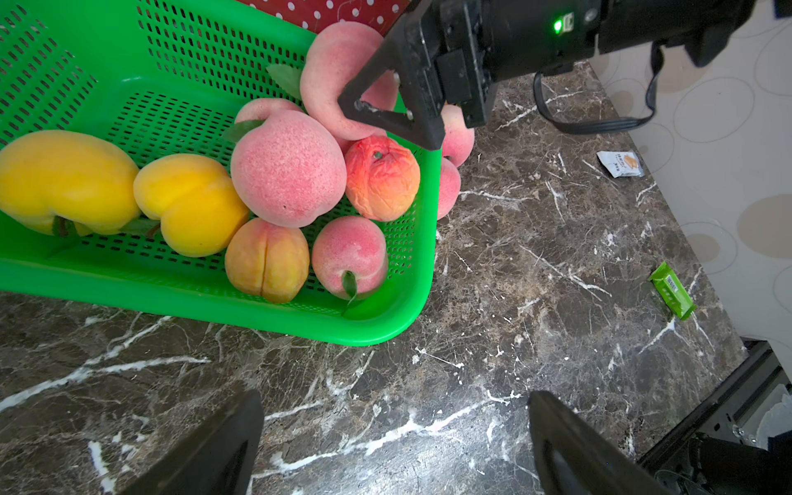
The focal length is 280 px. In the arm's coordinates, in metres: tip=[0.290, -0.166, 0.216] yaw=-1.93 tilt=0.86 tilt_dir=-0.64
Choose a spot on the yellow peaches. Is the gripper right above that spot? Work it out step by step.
Yellow peaches: at (192, 201)
Spot straight below the gripper: (331, 370)
Gap right in the picture ~ -0.123 m
Gap up in the picture ~ 0.120 m
Picture right, in the arm's axes = (cos(yaw), sin(yaw)) = (cos(-1.93), sin(-1.93)) = (-0.352, -0.936)
Picture up, in the arm's axes = (-sin(yaw), cos(yaw)) = (0.936, -0.352)
Move = gap right * picture right + gap up * picture up = -0.123 * (-0.352, -0.936) + 0.120 * (0.936, -0.352) = (0.156, 0.073) m
Target = tip + move = (0.290, -0.166) + (0.156, 0.073) = (0.446, -0.093) m
Distance to move = sqrt(0.156**2 + 0.073**2) = 0.172 m
Lined up (within 0.02 m)? 0.172 >= 0.02, so no
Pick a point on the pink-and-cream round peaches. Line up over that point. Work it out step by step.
Pink-and-cream round peaches: at (287, 172)
Spot straight below the gripper: (331, 370)
Gap right in the picture ~ -0.051 m
Gap up in the picture ~ 0.124 m
Picture right, in the arm's axes = (cos(yaw), sin(yaw)) = (cos(-1.93), sin(-1.93)) = (-0.352, -0.936)
Picture up, in the arm's axes = (-sin(yaw), cos(yaw)) = (0.936, -0.352)
Move = gap right * picture right + gap up * picture up = -0.051 * (-0.352, -0.936) + 0.124 * (0.936, -0.352) = (0.134, 0.004) m
Target = tip + move = (0.290, -0.166) + (0.134, 0.004) = (0.424, -0.162) m
Distance to move = sqrt(0.134**2 + 0.004**2) = 0.134 m
Lined up to begin with (within 0.02 m)? 0.134 >= 0.02, so no
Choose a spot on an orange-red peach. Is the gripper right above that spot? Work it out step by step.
Orange-red peach: at (382, 180)
Spot straight below the gripper: (331, 370)
Gap right in the picture ~ 0.022 m
Gap up in the picture ~ 0.146 m
Picture right, in the arm's axes = (cos(yaw), sin(yaw)) = (cos(-1.93), sin(-1.93)) = (-0.352, -0.936)
Picture up, in the arm's axes = (-sin(yaw), cos(yaw)) = (0.936, -0.352)
Move = gap right * picture right + gap up * picture up = 0.022 * (-0.352, -0.936) + 0.146 * (0.936, -0.352) = (0.129, -0.072) m
Target = tip + move = (0.290, -0.166) + (0.129, -0.072) = (0.419, -0.238) m
Distance to move = sqrt(0.129**2 + (-0.072)**2) = 0.148 m
Lined up (within 0.02 m)? 0.148 >= 0.02, so no
